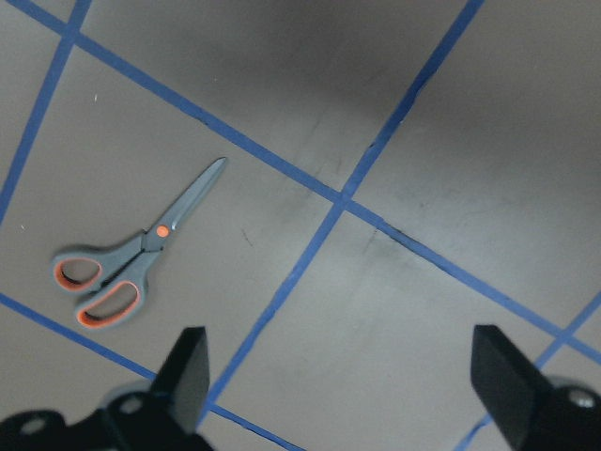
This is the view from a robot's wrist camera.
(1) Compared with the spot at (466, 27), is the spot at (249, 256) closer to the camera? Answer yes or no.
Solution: no
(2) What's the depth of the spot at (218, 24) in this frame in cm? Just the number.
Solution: 32.7
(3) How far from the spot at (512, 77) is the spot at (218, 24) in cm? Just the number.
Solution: 22.5
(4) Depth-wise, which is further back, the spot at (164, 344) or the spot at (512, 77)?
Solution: spot at (164, 344)
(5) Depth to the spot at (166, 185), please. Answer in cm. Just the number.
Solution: 35.8
